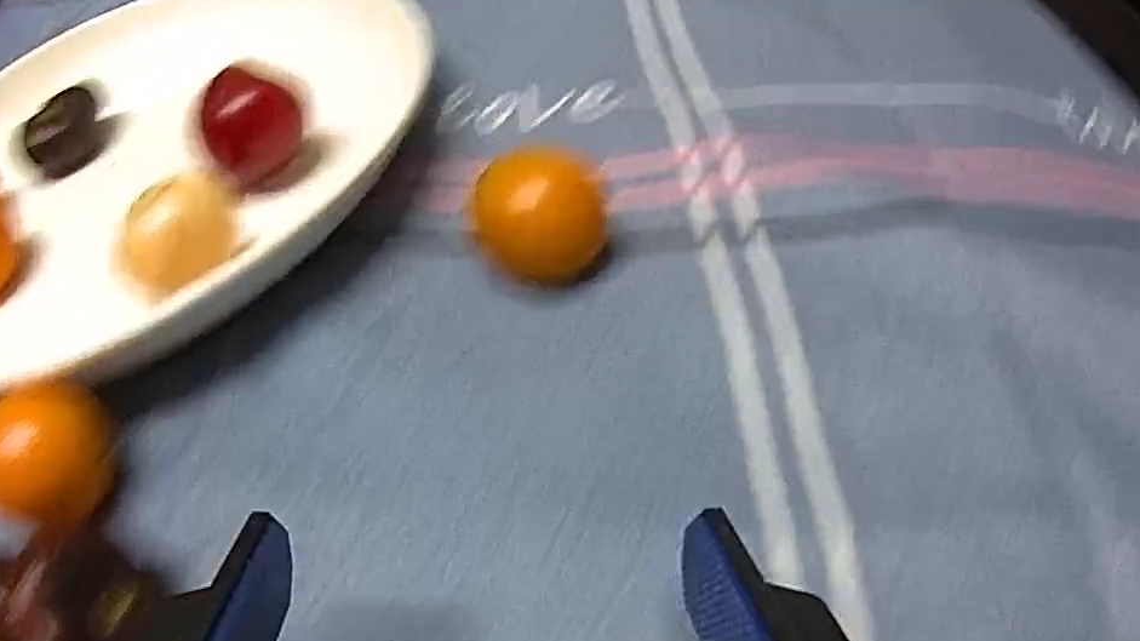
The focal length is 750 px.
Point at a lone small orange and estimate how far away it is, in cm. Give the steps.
Pixel: (542, 213)
Opposite edges: (468, 217), (608, 217)
Span in the image = 608 - 468 = 140 px
Physical span ≈ 3.8 cm
Depth = focal length * physical span / span in the image = 750 * 3.8 / 140 = 20.4 cm
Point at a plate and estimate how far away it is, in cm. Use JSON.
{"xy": [381, 26], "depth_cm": 27.7}
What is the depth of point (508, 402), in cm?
18.3
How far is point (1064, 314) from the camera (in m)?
0.170
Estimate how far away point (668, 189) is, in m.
0.224
